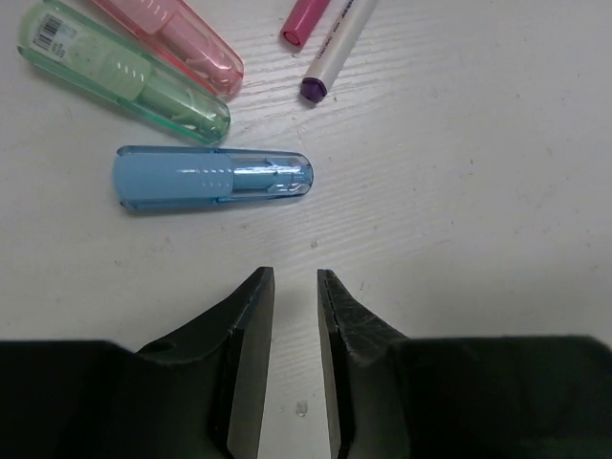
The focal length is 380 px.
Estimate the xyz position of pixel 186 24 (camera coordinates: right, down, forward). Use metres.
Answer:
(-0.051, -0.088, 0.155)

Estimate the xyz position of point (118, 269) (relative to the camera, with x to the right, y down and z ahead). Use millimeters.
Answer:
(-85, 15, 166)

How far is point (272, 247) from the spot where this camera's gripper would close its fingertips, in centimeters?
3.4

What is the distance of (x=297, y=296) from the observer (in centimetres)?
18.4

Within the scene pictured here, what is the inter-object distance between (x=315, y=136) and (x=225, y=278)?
8.0 centimetres

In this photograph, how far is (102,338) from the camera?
0.166 metres

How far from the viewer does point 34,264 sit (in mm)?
158

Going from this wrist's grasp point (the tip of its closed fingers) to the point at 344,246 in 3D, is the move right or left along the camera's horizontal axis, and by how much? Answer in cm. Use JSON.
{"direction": "right", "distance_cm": 2.4}

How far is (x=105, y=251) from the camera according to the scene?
0.164 m

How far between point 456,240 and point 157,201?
0.494 ft

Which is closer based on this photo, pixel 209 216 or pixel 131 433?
pixel 131 433

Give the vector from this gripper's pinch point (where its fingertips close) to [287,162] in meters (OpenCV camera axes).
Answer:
(-0.004, -0.049, 0.020)

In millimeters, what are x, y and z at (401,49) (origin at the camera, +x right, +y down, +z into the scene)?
(47, -94, 187)

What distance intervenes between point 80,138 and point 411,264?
0.166 metres

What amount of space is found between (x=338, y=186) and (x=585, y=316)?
171mm

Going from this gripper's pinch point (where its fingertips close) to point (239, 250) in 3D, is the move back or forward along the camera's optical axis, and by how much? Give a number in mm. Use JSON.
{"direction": "forward", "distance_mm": 27}

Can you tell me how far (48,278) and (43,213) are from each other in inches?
1.10

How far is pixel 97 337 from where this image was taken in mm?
166

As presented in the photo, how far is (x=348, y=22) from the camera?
0.172 metres

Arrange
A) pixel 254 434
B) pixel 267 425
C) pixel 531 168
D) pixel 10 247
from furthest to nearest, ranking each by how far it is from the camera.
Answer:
pixel 531 168 → pixel 267 425 → pixel 10 247 → pixel 254 434

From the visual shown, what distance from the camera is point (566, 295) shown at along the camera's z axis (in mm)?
218

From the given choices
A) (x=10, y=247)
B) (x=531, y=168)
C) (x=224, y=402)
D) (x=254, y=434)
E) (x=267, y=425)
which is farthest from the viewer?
(x=531, y=168)

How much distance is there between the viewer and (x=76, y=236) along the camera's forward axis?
0.529 feet

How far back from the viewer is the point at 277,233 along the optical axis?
0.590ft

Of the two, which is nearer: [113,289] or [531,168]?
[113,289]

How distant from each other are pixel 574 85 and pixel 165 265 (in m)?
0.241
